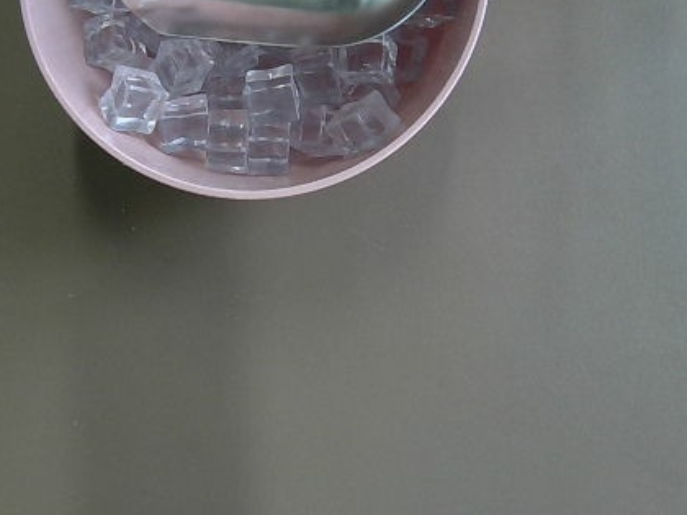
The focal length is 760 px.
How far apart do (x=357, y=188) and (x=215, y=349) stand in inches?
4.49

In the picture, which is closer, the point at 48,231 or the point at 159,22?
the point at 159,22

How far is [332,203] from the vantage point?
40.4 cm

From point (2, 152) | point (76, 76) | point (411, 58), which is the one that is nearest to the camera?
point (76, 76)

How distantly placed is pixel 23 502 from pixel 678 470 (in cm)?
34.1

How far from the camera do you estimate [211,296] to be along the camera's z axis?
15.80 inches

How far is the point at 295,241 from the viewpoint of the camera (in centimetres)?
40.3

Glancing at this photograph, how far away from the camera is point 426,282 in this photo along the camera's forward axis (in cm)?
40.5

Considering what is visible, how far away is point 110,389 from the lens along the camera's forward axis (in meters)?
0.399

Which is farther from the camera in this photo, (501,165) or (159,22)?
(501,165)

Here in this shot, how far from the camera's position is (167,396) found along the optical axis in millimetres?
400

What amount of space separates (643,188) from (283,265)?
193 mm

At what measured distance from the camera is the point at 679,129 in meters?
0.410

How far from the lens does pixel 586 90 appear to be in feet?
1.340

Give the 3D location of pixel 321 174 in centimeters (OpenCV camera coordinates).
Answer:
(-1.0, -3.6, 32.7)

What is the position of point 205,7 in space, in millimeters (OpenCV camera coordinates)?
(-59, -107, 315)

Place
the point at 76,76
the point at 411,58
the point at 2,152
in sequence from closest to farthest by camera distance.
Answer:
the point at 76,76
the point at 411,58
the point at 2,152

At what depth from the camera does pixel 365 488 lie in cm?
40.4

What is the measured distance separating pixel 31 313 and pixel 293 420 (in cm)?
15.2

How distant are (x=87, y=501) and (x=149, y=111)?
210 mm

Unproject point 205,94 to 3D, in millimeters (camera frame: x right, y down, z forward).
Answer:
(-64, -76, 345)

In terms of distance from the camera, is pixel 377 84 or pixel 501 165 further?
pixel 501 165
